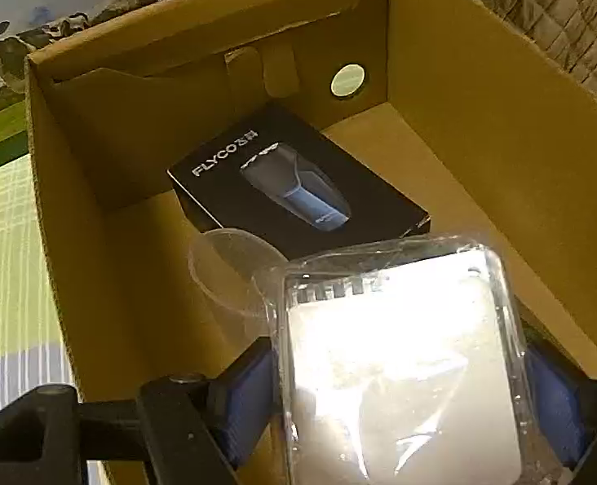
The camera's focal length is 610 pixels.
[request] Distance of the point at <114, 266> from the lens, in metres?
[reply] 0.333 metres
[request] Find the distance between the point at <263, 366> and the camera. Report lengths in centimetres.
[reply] 13.6 centimetres
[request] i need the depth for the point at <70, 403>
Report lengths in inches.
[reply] 3.6 inches
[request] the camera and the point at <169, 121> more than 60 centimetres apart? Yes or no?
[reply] no
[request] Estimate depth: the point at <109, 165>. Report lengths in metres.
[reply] 0.348 metres
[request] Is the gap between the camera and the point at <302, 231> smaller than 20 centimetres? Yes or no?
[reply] no
